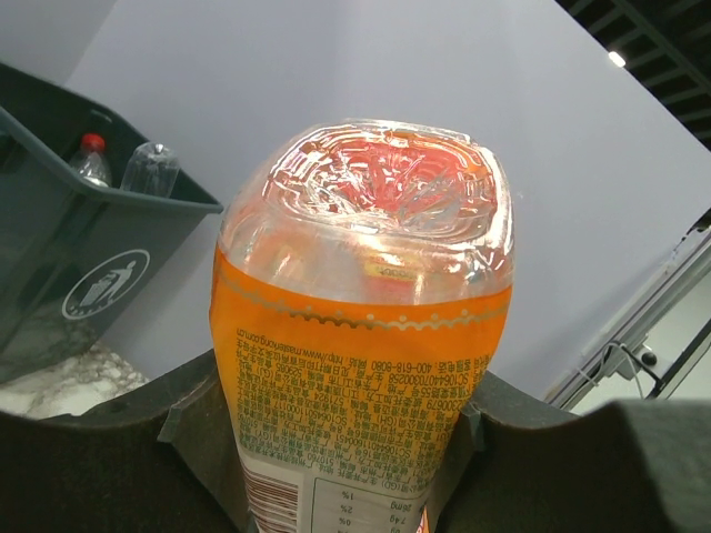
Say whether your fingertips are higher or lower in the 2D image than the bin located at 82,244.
lower

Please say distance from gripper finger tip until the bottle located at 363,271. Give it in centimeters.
6.8cm

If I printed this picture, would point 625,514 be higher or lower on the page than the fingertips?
lower

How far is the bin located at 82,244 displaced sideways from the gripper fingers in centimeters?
29.9cm left

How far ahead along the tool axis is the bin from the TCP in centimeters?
24.9cm

